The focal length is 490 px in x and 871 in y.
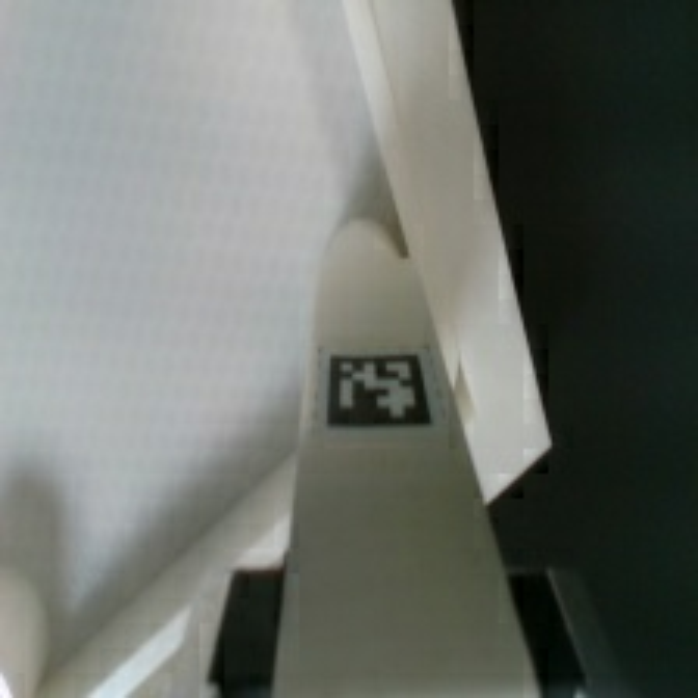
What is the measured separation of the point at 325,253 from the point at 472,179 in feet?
0.177

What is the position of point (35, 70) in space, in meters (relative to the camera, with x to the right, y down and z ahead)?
(-0.105, -0.051, 0.162)

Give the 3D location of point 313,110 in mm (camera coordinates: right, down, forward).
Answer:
(-14, -45, 169)

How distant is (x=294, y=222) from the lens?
0.578ft

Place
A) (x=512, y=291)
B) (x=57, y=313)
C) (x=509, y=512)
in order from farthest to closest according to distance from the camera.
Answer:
1. (x=509, y=512)
2. (x=57, y=313)
3. (x=512, y=291)

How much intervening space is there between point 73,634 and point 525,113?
21.2 centimetres

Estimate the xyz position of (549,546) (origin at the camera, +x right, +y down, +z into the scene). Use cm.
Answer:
(8.3, 4.9, 21.0)

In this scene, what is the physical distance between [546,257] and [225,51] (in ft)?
0.400

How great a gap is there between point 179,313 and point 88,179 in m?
0.039

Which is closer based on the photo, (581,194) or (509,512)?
(581,194)

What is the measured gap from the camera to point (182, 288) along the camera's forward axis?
0.179 meters

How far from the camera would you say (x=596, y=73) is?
17.2 cm

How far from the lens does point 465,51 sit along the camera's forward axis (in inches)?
6.61

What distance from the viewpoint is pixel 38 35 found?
16.0 centimetres

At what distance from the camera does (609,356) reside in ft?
0.636

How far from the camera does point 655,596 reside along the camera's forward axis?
21.8 cm

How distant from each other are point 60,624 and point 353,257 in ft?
0.524

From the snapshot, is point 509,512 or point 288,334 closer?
point 288,334

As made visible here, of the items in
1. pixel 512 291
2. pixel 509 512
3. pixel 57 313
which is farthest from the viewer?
pixel 509 512

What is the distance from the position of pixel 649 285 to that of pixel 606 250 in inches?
0.80

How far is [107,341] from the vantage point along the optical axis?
7.15 inches

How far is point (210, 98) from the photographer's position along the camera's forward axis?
166 millimetres
